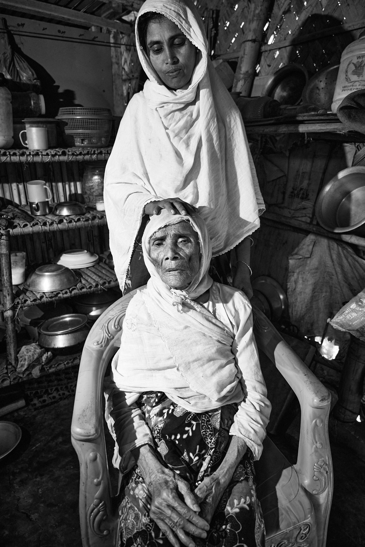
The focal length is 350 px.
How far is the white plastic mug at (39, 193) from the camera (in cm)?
281.6
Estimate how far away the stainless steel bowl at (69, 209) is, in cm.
290.6
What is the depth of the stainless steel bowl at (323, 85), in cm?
259.6
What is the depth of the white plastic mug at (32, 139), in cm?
262.9
